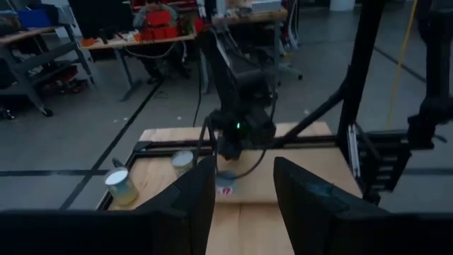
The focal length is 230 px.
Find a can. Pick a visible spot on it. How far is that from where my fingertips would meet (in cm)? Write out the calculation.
Where the fingertips would meet: pixel (249, 169), depth: about 11.0 cm
Can: pixel (118, 183), depth: about 62.0 cm
Ahead = object depth - fingertip depth = 62.0 - 11.0 = 51.0 cm
Right of the fingertips: about -30.7 cm
Down from the fingertips: about 12.6 cm
Distance = sqrt(ahead^2 + right^2 + down^2) = sqrt(51.0^2 + (-30.7)^2 + 12.6^2) = 60.8 cm
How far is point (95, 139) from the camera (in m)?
2.553
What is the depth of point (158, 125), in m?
2.656
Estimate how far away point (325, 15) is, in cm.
537.1
